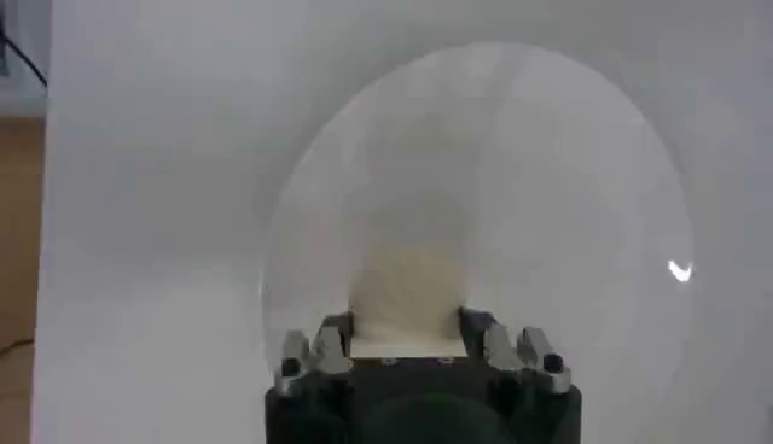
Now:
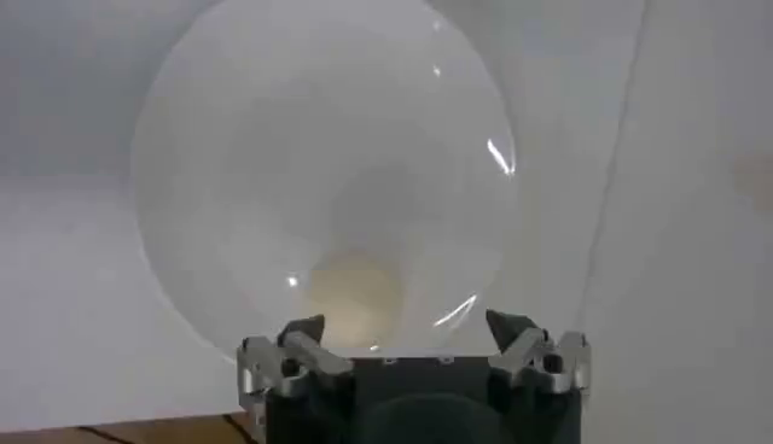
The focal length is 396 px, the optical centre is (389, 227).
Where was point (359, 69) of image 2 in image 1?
[497, 146]
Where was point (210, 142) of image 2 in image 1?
[337, 253]
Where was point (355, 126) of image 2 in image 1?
[495, 212]
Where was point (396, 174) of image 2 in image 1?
[544, 262]
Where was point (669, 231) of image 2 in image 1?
out of view
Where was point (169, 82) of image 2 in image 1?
[292, 193]
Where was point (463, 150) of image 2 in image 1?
[622, 223]
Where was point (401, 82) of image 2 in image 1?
[547, 154]
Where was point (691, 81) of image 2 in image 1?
out of view
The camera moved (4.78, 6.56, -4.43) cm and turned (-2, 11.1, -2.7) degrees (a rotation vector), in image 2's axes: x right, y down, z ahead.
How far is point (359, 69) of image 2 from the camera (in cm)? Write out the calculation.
Same point in image 1: (497, 146)
Lens distortion: small
With the camera's turn undone = (497, 146) rotated by (2, -11.1, 2.7) degrees = (422, 138)
Parallax in y = 138 − 69 = 69 px
Pixels from centre = 138 − 227 = -89 px
Depth = (focal length × move down − pixels from centre × move ahead) / parallax = (396 × 6.56 − (-89) × (-4.43)) / 69 = (2597.76 − 394.27) / 69 = 2203.49 / 69 = 31.9 cm
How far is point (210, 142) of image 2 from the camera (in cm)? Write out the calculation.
Same point in image 1: (337, 253)
Lens distortion: small
With the camera's turn undone = (337, 253) rotated by (2, -11.1, 2.7) degrees = (255, 236)
Parallax in y = 236 − 142 = 94 px
Pixels from centre = 236 − 227 = 9 px
Depth = (focal length × move down − pixels from centre × move ahead) / parallax = (396 × 6.56 − 9 × (-4.43)) / 94 = (2597.76 − (-39.87)) / 94 = 2637.63 / 94 = 28.1 cm
